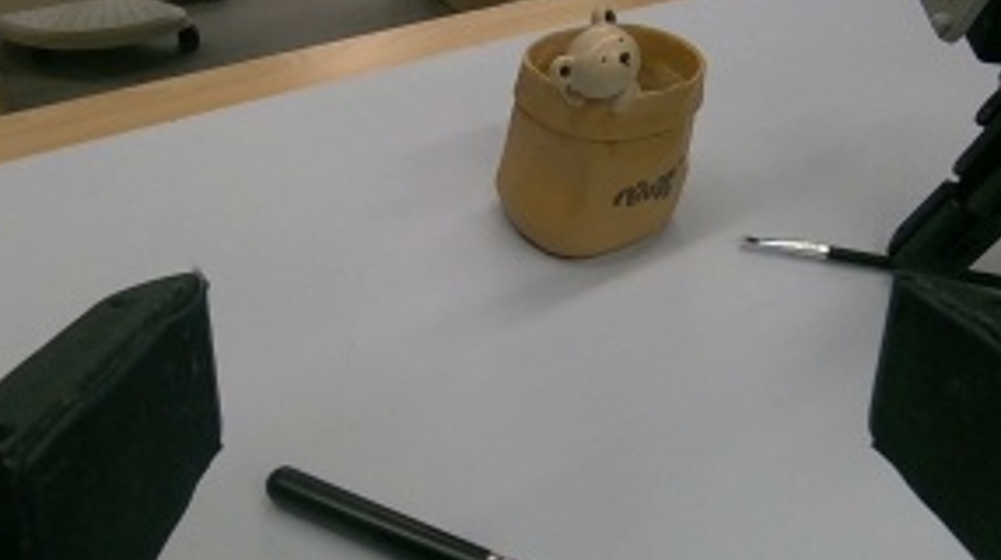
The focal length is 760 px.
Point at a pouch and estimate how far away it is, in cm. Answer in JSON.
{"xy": [600, 141], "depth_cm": 29.6}
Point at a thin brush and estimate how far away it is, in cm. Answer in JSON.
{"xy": [852, 257], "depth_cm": 33.2}
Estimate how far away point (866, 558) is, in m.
0.23
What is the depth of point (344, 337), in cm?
29.6
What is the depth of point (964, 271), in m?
0.31
